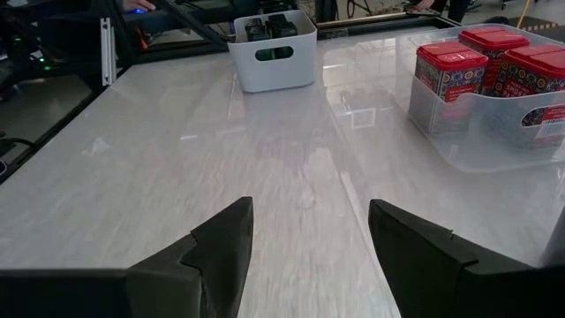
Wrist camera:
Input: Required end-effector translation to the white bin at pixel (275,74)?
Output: 28 mm to the left, 24 mm up, 392 mm forward
